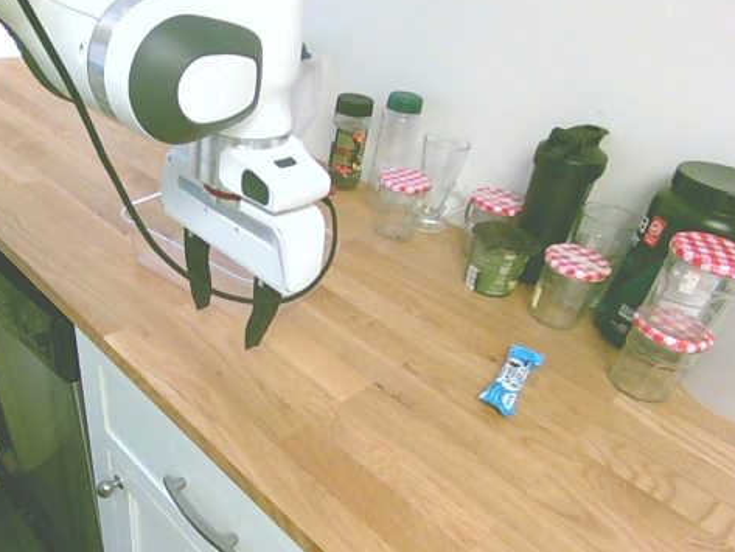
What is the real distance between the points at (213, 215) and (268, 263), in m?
0.080
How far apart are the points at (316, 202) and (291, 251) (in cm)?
5.2
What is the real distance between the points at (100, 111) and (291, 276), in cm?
19.7
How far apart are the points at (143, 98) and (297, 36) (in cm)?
14.6
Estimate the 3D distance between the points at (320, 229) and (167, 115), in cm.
17.0
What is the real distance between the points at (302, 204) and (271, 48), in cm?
11.8
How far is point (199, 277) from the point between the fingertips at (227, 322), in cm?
5.7
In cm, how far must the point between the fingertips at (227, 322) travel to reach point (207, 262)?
6.8
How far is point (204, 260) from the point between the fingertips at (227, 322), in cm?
7.1
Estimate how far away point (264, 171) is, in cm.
49.1
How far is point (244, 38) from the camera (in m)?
0.417
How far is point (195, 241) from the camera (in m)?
0.626
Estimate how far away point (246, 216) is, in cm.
54.4
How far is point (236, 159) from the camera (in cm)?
49.4
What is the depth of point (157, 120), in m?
0.408
